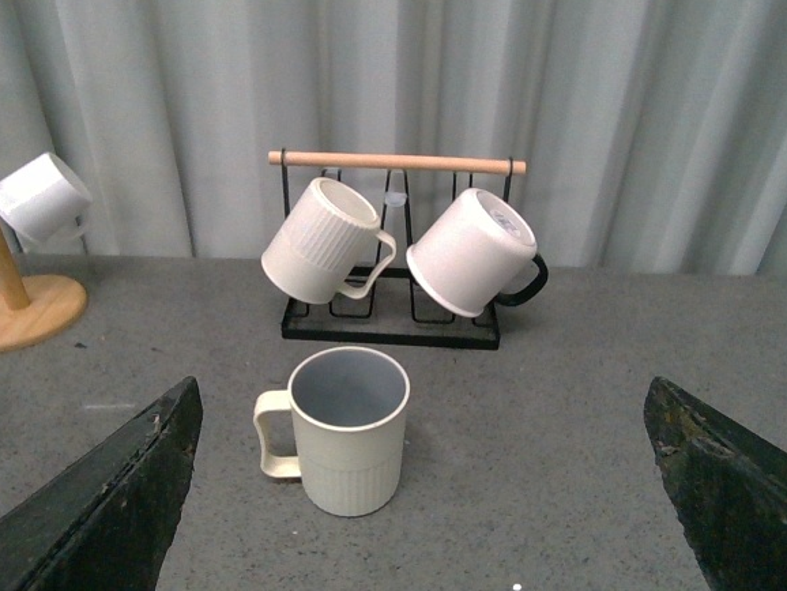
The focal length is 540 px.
How wide do my fingers need to spread to hold the cup at (x=345, y=429) (cm)?
Best guess: 10.4 cm.
How far does the camera sit from the cup at (x=345, y=429) (cm)?
The cup at (x=345, y=429) sits about 34.0 cm away.
